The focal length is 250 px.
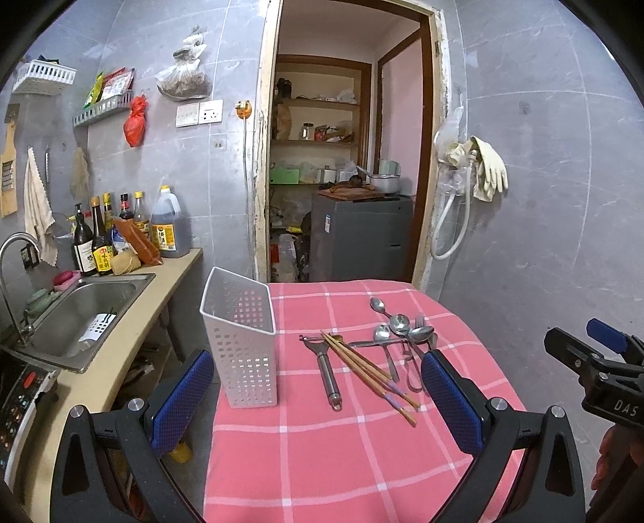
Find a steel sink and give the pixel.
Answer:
[81,314]

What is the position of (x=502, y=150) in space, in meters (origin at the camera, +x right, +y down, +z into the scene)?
(0.673, -0.474, 0.624)

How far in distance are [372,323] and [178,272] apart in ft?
1.874

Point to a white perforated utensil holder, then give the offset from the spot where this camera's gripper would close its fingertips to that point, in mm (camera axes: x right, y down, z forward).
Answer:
(242,338), offset (-79, 26, 116)

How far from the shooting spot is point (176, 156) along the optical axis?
27.35 inches

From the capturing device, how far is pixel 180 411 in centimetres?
7.1

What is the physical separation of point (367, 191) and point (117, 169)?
1291mm

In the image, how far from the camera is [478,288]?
0.852 m

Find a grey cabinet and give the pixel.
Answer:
(362, 237)

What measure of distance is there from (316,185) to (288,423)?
2.033m

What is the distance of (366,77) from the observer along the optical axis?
62.45 inches

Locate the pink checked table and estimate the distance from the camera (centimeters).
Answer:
(322,463), 23.1 centimeters

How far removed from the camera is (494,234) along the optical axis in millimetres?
749

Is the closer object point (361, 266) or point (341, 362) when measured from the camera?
point (341, 362)

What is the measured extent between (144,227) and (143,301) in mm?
392

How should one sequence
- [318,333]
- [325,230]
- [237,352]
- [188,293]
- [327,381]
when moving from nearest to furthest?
[237,352] → [327,381] → [318,333] → [188,293] → [325,230]

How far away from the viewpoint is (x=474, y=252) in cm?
86.6

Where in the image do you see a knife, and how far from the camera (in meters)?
(366, 344), 0.446 meters

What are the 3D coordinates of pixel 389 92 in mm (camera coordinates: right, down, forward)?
(542, -1435, 1442)

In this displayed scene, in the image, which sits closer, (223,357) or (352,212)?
(223,357)

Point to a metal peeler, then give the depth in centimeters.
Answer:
[326,370], 37.4 centimeters

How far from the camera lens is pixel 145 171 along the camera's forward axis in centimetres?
68.8

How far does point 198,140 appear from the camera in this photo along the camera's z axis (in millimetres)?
687
